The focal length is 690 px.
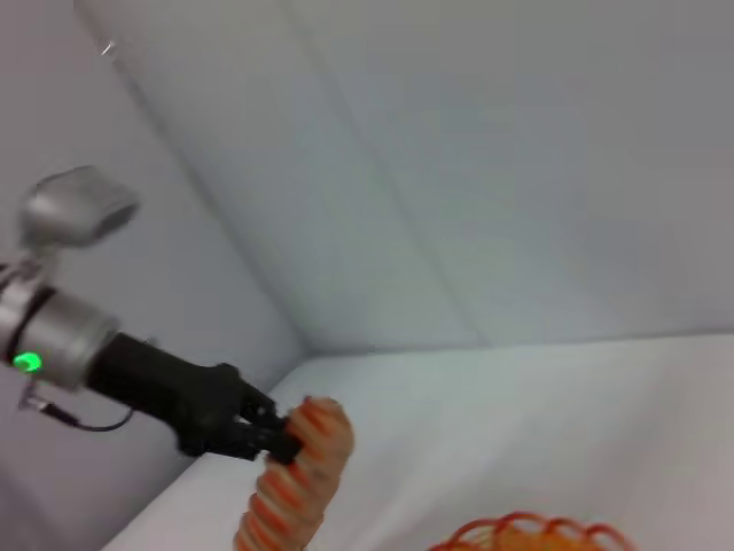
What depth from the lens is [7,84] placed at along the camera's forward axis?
81.7 cm

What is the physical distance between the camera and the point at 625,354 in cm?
54.6

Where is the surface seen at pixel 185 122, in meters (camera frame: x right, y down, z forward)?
(-0.235, -0.192, 0.867)

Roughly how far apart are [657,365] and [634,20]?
24.2 cm

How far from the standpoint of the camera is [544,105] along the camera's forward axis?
486 millimetres

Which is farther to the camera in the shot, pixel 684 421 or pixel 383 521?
pixel 383 521

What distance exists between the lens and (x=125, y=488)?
2.851 feet

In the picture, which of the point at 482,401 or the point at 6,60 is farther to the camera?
the point at 6,60

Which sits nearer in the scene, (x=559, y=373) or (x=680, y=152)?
(x=680, y=152)

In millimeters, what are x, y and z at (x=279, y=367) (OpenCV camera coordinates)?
(-135, 129, 984)

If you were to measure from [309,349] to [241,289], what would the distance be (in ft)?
0.442

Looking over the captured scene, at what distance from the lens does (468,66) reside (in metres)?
0.510

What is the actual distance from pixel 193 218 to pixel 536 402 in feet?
1.814

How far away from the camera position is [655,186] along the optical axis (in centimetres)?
46.6

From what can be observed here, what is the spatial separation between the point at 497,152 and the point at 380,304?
306mm

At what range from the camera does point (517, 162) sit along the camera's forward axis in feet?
1.749

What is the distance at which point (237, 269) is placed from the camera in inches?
37.71

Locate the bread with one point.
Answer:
(296,488)
